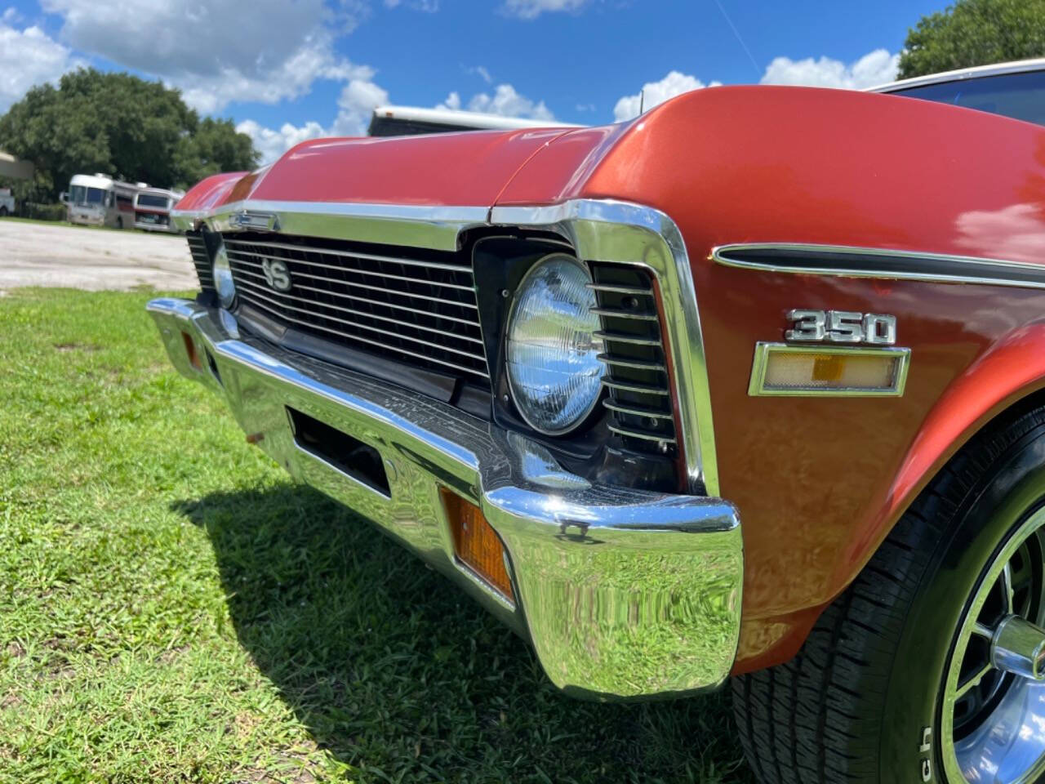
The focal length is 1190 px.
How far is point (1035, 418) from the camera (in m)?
1.857
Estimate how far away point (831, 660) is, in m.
1.804
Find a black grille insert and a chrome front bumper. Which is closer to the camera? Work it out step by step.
Black grille insert: pixel (368, 300), depth ≈ 226.1 cm
Chrome front bumper: pixel (545, 516), depth ≈ 161.1 cm
Compare the depths: 161.1 < 226.1
Closer: chrome front bumper
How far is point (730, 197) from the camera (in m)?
1.611
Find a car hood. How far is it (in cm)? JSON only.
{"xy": [415, 170], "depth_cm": 203.6}
